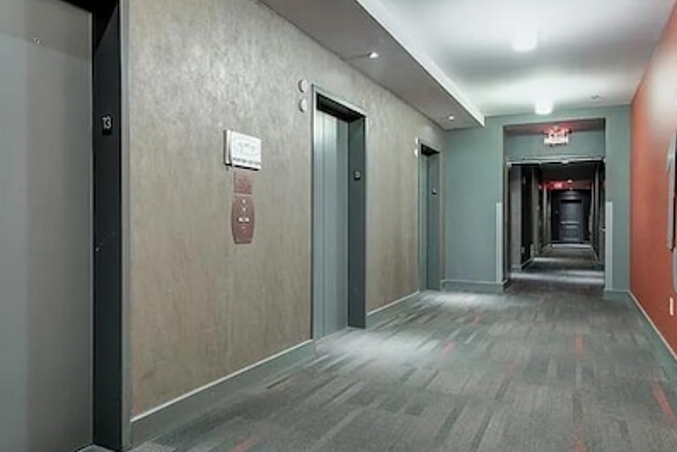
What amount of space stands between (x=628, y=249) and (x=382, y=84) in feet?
16.3

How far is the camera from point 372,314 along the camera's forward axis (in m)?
6.11

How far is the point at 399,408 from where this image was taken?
3434mm

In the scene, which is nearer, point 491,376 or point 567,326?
point 491,376

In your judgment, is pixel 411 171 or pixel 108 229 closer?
pixel 108 229

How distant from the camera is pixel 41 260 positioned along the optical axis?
2.56 m

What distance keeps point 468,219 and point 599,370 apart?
516 cm

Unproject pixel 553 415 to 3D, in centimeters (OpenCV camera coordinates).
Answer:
(140, 123, 331)

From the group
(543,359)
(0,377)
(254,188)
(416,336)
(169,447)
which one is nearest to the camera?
(0,377)

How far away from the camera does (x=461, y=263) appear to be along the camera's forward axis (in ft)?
30.5

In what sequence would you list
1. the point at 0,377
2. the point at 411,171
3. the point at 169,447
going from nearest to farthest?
the point at 0,377 < the point at 169,447 < the point at 411,171

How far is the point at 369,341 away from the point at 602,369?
219 centimetres

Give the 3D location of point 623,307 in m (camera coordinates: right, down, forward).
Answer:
(4.17, 1.19, 7.41)

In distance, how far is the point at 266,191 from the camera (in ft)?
13.5

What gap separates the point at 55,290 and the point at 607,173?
8.47 meters

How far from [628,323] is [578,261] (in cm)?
954

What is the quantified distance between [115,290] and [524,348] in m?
3.93

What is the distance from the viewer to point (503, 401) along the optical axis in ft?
11.7

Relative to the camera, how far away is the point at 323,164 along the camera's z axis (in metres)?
5.51

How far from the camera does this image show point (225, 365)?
3.61m

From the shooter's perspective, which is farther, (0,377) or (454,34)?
(454,34)

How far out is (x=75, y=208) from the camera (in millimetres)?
2741

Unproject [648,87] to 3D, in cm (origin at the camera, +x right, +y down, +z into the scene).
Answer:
(376, -168, 609)
